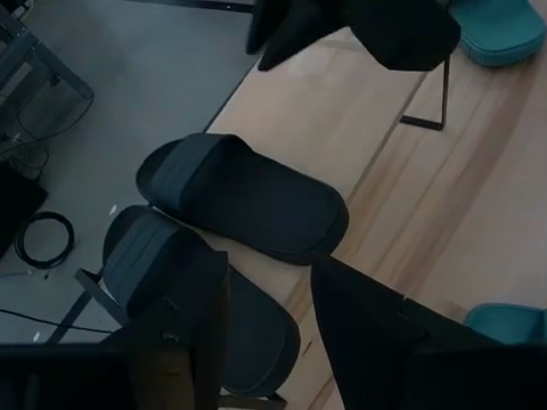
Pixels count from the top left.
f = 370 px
Would pushing the black slide seen at 259,220 to the left, as seen from the camera, move it toward the teal green rubber slide seen at 512,324?

no

Does a push to the right in the image carry the black slide seen at 259,220 toward or away from the teal green rubber slide seen at 512,324?

toward

Using top-left origin pixel coordinates, which of the teal green rubber slide seen at 512,324 or the black slide seen at 259,220 has the minimum vertical coordinate?

the black slide

